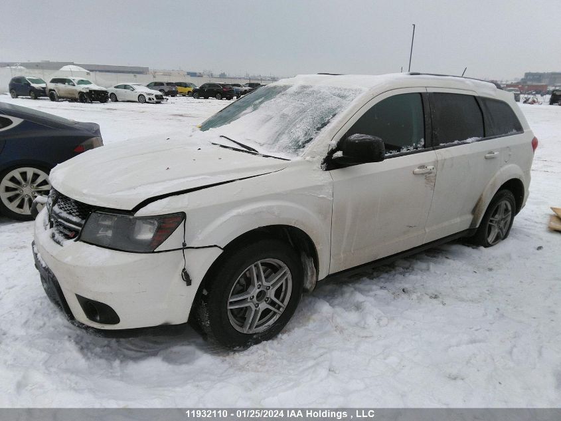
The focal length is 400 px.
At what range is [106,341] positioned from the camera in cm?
272

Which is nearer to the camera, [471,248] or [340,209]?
[340,209]

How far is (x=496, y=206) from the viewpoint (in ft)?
14.0

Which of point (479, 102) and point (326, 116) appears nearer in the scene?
point (326, 116)

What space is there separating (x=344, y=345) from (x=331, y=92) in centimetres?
192

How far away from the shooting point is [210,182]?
2.37 m

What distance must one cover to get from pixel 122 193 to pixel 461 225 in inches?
125

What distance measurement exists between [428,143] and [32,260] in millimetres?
3784

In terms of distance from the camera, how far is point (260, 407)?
2.21 metres

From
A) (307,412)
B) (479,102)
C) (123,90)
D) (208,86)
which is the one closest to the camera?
(307,412)

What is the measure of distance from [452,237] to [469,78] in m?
1.61

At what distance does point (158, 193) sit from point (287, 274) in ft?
3.37

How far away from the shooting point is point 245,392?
2.31m

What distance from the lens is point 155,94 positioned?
89.9ft

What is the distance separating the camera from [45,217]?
282 cm

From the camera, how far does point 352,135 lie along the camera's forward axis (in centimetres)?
279

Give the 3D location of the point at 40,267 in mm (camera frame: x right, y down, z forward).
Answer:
(-1518, 357, 2523)

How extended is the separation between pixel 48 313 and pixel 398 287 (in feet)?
9.28

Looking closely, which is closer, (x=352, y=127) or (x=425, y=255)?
(x=352, y=127)

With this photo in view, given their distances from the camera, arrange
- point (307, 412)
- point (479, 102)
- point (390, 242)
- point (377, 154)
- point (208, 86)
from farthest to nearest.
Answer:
1. point (208, 86)
2. point (479, 102)
3. point (390, 242)
4. point (377, 154)
5. point (307, 412)

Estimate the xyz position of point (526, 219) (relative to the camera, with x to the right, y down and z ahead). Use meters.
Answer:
(3.35, 0.13, 5.43)

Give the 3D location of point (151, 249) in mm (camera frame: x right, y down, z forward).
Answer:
(-709, 215, 2182)

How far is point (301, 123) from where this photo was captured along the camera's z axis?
9.78 ft
